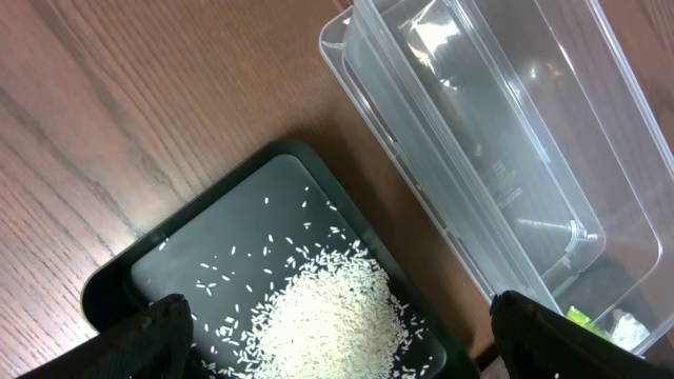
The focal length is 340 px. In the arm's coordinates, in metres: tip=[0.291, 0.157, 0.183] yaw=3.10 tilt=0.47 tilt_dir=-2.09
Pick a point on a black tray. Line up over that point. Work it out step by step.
Black tray: pixel (284, 175)
Where the gripper would land: (284, 221)
Offset right in the picture ≈ 0.000 m
Offset up in the picture ≈ 0.039 m
Picture right, in the arm's axes = (cos(yaw), sin(yaw)) = (cos(3.10), sin(3.10)) = (-0.999, 0.042)
Picture up, in the arm's axes = (-sin(yaw), cos(yaw)) = (-0.042, -0.999)
Move = offset right × picture right + offset up × picture up = 0.000 × (-0.999, 0.042) + 0.039 × (-0.042, -0.999) = (-0.002, -0.039) m
Target = tip + move = (0.291, 0.157) + (-0.002, -0.039) = (0.289, 0.118) m
Distance to move = √((-0.002)² + (-0.039)²) = 0.039 m
Lined up already (within 0.02 m)? 0.039 ≥ 0.02, so no
